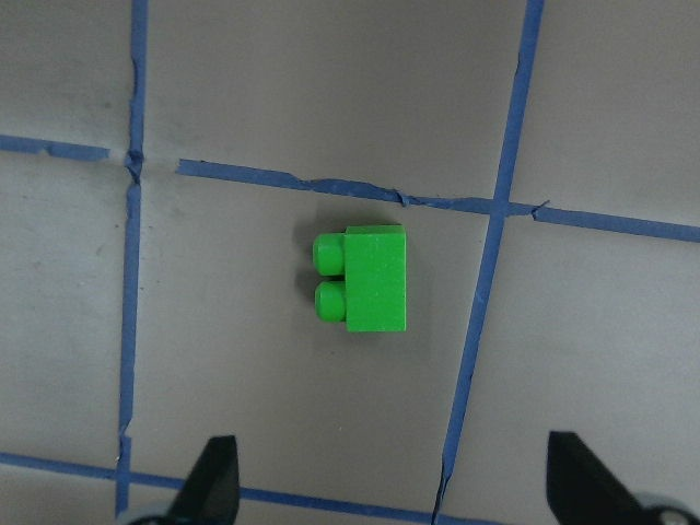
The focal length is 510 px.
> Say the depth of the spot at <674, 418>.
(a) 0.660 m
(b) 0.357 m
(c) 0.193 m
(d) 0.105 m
b
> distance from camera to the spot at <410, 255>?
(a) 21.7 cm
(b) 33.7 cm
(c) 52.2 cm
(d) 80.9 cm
b
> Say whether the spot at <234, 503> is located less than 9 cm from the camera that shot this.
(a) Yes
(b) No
b
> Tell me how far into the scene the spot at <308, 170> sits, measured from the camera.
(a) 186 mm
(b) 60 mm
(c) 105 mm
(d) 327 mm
d
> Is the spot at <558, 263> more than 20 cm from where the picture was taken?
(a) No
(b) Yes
b
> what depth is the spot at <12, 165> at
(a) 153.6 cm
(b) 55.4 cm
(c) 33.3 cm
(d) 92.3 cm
c
